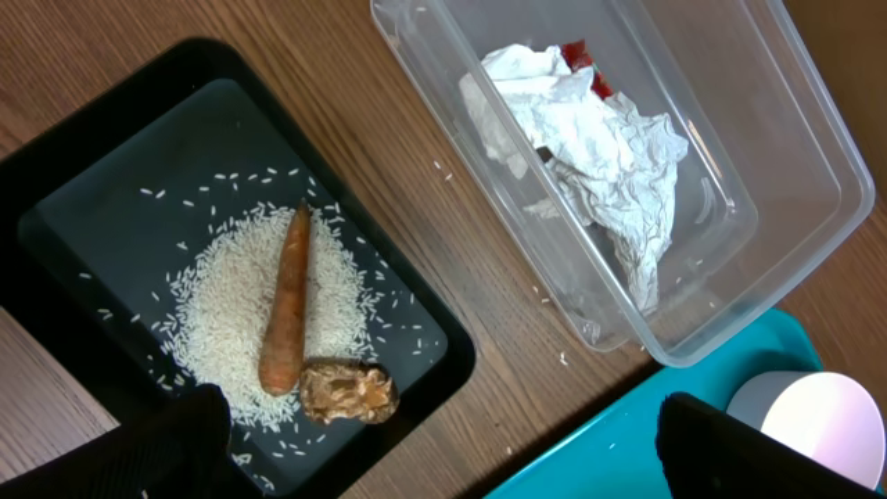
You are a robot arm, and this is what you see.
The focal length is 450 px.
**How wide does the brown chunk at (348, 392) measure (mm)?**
About 37 mm, judging by the image.

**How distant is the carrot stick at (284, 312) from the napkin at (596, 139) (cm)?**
Looks like 23.2 cm.

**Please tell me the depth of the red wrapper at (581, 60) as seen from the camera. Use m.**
Estimated at 0.318 m.

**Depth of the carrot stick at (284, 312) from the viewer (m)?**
Somewhere near 0.284 m.

